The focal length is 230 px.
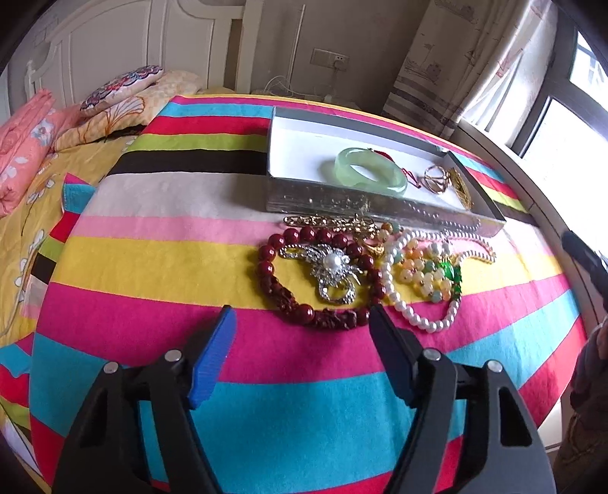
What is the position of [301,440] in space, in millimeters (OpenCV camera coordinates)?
(-1, 96, 89)

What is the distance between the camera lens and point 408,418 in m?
0.102

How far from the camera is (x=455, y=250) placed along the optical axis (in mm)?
202

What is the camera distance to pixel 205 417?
0.087m

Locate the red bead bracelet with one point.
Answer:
(304, 303)

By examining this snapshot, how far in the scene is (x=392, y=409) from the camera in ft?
0.346

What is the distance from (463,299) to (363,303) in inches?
3.96

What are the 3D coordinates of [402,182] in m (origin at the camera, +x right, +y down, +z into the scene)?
(0.099, -0.067, 0.214)

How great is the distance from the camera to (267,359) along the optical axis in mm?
115

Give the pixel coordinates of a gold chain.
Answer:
[334, 221]

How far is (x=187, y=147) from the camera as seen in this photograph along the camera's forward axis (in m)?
0.223

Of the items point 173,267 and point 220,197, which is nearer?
point 173,267

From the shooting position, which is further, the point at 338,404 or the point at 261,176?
the point at 261,176

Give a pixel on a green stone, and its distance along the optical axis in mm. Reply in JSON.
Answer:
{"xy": [449, 273], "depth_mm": 172}

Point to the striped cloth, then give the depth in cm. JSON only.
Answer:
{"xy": [151, 265], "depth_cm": 13.2}

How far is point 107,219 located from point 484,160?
85.2cm

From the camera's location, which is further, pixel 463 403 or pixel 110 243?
pixel 110 243

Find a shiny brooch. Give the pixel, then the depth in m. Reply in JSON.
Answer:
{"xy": [334, 270], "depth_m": 0.147}

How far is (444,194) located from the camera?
10.45 inches

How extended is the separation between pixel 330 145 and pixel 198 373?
0.904 feet

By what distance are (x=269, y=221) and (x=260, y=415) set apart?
131 millimetres

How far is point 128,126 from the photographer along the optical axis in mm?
519

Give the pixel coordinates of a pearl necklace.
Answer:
[417, 319]
